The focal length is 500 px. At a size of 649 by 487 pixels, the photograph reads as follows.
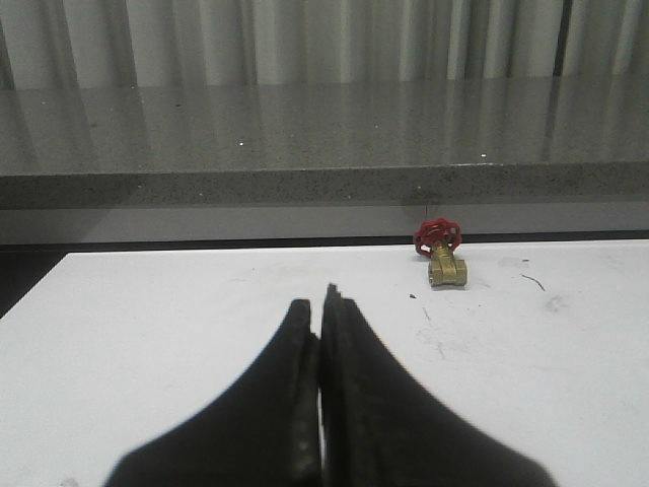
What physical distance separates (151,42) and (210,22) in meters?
0.130

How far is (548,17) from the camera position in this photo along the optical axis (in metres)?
1.007

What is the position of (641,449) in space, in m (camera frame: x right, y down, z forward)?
(0.196, 0.142, 0.309)

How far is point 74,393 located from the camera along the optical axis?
1.218 feet

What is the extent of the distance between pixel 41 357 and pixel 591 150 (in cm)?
59.1

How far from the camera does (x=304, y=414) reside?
7.5 cm

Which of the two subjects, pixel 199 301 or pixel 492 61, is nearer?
pixel 199 301

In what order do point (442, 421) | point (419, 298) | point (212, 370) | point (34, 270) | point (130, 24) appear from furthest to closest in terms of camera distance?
point (130, 24) → point (34, 270) → point (419, 298) → point (212, 370) → point (442, 421)

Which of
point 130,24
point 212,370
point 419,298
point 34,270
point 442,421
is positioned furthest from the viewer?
point 130,24

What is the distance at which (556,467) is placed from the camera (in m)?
0.301

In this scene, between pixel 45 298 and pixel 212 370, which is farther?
pixel 45 298

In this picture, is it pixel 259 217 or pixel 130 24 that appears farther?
pixel 130 24

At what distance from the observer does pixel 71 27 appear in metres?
1.002

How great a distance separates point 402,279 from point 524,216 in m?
0.175

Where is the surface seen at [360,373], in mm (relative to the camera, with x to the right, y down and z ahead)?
(6, 25, 83)

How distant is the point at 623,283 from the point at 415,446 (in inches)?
20.05

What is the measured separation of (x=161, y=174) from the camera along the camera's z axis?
0.550 m

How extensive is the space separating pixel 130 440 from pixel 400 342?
213mm

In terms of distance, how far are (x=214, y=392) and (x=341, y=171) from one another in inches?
10.71

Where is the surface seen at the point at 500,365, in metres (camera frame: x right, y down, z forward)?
(0.135, 0.111, 0.385)

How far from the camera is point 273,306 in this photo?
1.545ft

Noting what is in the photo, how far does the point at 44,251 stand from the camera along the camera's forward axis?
59.1 cm

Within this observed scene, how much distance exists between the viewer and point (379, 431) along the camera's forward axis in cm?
6.6
